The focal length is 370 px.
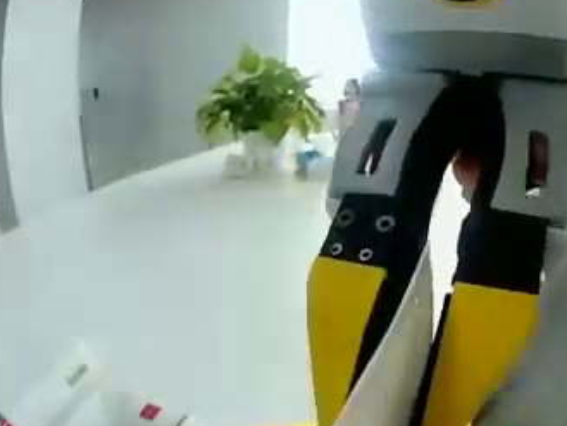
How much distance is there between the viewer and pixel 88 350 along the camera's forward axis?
1.139 ft

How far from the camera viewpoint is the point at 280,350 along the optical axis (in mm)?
326

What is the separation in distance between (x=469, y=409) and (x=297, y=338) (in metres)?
0.288

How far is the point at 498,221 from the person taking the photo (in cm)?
8.0

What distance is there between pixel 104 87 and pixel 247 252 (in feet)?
10.386

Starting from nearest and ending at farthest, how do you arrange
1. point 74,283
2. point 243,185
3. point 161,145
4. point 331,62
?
point 74,283 < point 243,185 < point 331,62 < point 161,145

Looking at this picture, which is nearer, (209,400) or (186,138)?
(209,400)

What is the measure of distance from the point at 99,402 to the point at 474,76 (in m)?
0.364

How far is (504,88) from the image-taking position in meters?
0.102

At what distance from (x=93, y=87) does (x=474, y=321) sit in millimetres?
3698

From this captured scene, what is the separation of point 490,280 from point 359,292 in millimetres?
32

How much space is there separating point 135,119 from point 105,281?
275.9cm

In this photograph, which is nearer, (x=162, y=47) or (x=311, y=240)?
(x=311, y=240)

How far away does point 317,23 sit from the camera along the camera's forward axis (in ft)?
7.273

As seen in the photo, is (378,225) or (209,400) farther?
(209,400)

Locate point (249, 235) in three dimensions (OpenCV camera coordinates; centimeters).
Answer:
(-5.8, 3.6, 61.1)

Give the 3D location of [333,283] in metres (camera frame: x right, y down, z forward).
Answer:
(0.013, 0.018, 0.093)

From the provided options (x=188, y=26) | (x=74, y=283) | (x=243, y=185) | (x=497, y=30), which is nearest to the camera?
(x=497, y=30)

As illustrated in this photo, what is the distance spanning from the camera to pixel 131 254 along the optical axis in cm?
58.4

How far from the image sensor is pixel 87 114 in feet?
10.129

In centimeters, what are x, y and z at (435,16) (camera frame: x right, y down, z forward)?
(4.3, -6.4, 9.6)

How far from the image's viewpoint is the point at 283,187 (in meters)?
0.895

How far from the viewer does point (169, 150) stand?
2845 mm
